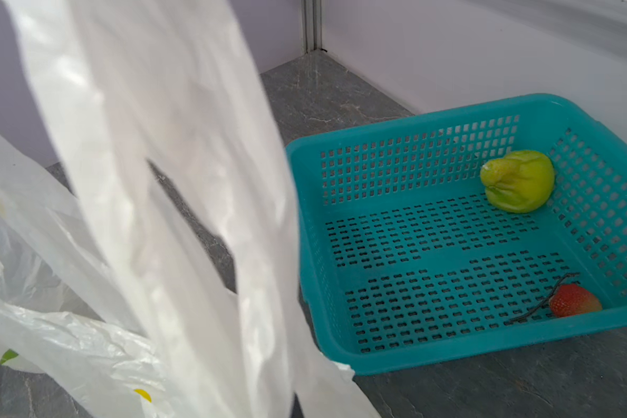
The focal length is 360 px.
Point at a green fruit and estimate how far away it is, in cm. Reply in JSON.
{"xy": [518, 176], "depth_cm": 41.2}
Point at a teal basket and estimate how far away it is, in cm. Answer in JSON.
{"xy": [423, 266], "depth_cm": 42.4}
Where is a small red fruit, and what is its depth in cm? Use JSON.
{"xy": [571, 301], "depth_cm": 34.7}
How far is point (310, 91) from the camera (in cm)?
68.5
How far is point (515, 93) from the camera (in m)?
0.473
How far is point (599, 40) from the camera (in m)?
0.375
